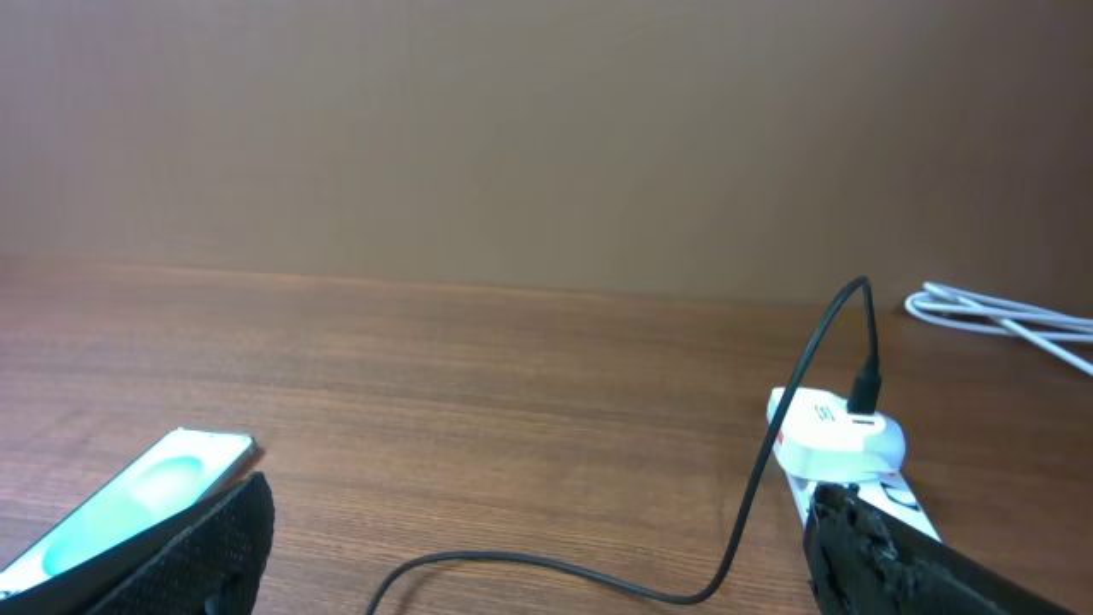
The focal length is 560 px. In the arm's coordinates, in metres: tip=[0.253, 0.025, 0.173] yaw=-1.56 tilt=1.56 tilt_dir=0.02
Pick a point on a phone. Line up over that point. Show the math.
Phone: at (188, 463)
Where the gripper would land: below the image
Gap right in the image ≈ -0.233 m
Gap up in the image ≈ 0.209 m
Image right, in the arm's axes = (cos(yaw), sin(yaw)) = (cos(-1.56), sin(-1.56)) = (0.011, -1.000)
Image up, in the arm's axes = (-sin(yaw), cos(yaw)) = (1.000, 0.011)
Move = gap right × image right + gap up × image up = -0.233 × (0.011, -1.000) + 0.209 × (1.000, 0.011) = (0.206, 0.235) m
Goal = tip + move = (0.253, 0.025) + (0.206, 0.235) = (0.459, 0.260) m
Length of the move = √(0.206² + 0.235²) = 0.313 m
Lined up before the move (within 0.02 m)? 0.313 ≥ 0.02, so no
